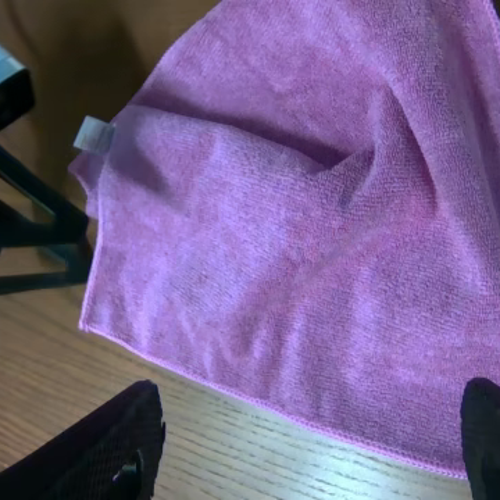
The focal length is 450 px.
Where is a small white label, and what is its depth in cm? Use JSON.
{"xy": [90, 134], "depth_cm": 26.8}
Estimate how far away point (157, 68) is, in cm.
27.6
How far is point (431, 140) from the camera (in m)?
0.195
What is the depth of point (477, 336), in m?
0.205
